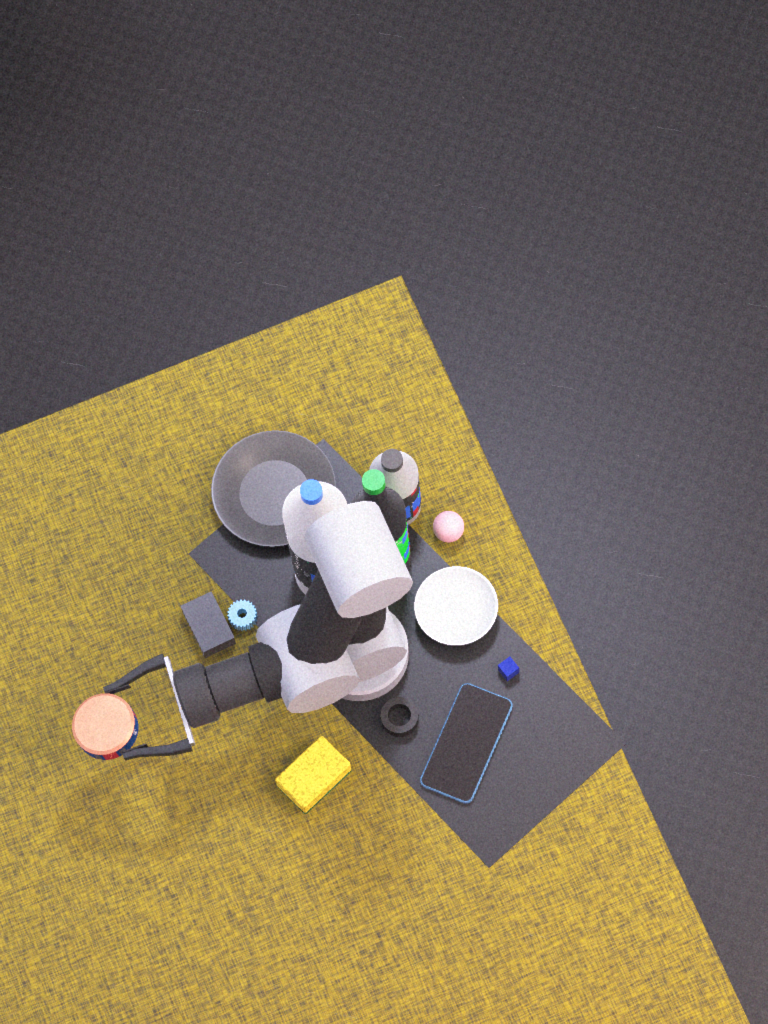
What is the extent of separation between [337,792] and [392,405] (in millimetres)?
579

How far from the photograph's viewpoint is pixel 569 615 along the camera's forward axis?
4.934m

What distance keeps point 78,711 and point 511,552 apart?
2.157 feet

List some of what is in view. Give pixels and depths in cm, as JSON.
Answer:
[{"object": "gear", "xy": [244, 621], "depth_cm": 426.2}, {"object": "ball", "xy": [448, 526], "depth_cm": 427.5}]

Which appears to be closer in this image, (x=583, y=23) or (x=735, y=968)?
(x=735, y=968)

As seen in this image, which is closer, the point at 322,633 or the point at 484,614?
the point at 322,633

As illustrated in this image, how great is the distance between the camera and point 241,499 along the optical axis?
4.345m

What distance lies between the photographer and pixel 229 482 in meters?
4.347

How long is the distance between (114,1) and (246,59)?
265mm

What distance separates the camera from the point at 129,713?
408.4 centimetres

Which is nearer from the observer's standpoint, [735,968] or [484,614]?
[484,614]

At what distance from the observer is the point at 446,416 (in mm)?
4382

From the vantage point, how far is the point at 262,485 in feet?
14.275

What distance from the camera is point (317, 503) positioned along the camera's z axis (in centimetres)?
402.3

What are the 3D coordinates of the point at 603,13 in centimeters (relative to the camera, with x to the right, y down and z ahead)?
(38.2, -86.8, 533.4)

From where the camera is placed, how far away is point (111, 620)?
4293 mm

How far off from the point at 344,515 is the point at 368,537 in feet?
0.139

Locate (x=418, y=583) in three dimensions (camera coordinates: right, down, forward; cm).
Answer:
(4.8, 10.0, 429.1)
